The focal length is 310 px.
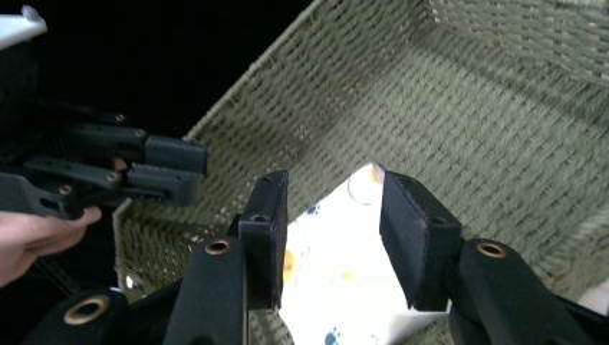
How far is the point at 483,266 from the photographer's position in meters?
0.061

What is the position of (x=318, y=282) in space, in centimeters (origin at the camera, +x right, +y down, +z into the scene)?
(1.2, 9.4, 26.6)

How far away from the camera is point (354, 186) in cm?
29.0

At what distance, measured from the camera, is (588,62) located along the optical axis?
0.729 ft

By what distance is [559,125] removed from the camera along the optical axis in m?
0.232

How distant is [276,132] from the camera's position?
33.3cm

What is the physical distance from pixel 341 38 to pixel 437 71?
0.339ft

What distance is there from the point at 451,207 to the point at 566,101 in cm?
11.8

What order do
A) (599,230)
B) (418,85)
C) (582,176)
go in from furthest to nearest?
(418,85) > (582,176) > (599,230)

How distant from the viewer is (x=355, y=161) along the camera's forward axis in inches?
12.63

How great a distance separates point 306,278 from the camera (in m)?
0.275

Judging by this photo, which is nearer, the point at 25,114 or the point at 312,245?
the point at 25,114

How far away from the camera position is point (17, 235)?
0.194 m

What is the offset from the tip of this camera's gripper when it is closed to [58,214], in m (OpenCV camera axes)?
(-0.139, 0.016, 0.051)

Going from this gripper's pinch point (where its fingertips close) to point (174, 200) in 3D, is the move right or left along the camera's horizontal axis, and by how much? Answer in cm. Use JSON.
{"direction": "left", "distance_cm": 8.9}

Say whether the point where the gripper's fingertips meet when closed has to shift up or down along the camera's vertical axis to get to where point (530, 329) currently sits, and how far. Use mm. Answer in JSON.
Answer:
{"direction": "down", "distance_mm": 17}

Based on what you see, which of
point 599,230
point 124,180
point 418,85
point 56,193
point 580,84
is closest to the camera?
point 599,230

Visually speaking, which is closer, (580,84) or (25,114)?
(25,114)

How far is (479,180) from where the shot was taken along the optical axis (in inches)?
9.70

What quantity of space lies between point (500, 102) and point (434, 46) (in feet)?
0.339

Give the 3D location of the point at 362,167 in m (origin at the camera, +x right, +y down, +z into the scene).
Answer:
(0.055, -0.005, 0.294)

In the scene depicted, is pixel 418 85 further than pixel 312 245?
Yes

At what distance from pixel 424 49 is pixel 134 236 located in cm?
35.5

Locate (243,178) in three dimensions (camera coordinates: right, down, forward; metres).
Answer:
(-0.067, 0.007, 0.348)

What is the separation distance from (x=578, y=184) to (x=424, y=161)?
10.6 centimetres

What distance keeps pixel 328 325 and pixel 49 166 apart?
0.214m

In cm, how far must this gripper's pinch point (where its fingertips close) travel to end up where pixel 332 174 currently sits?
21.8
